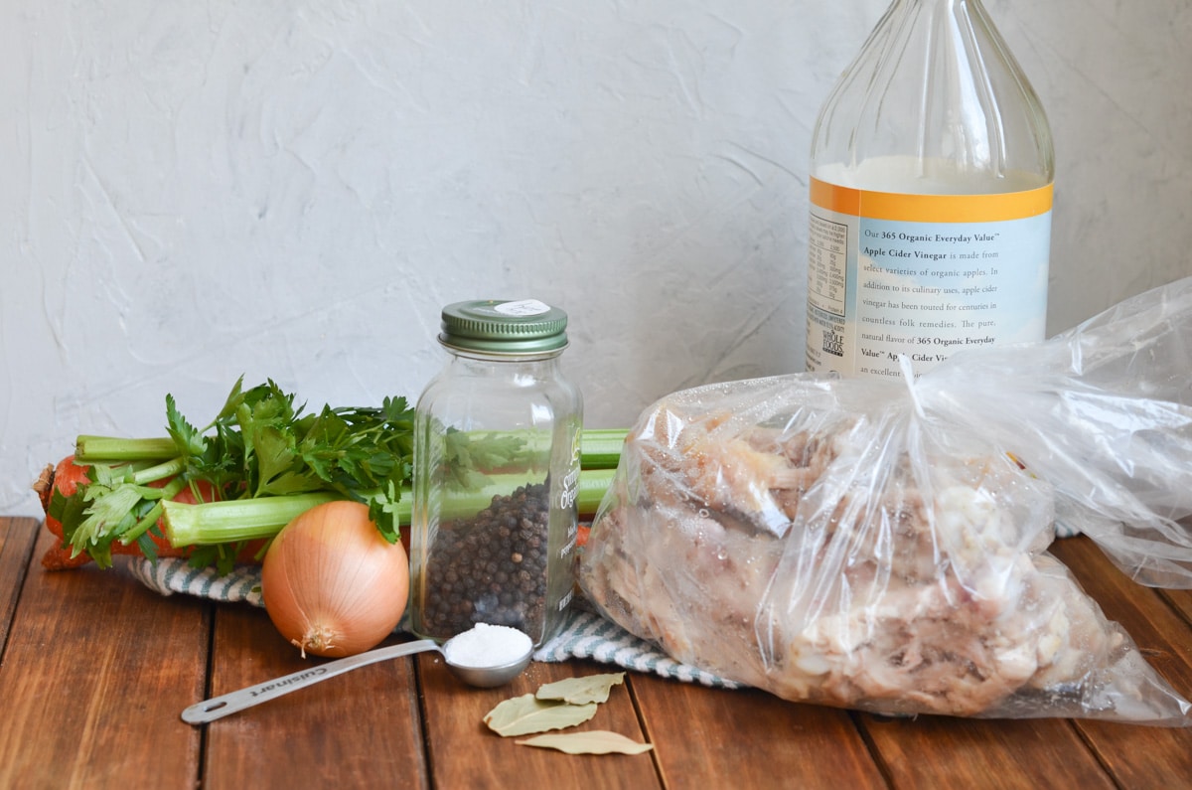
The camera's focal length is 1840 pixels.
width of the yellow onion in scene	2.0 in
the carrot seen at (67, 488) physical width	1.4 in
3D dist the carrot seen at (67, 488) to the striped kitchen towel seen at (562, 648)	7.7 in
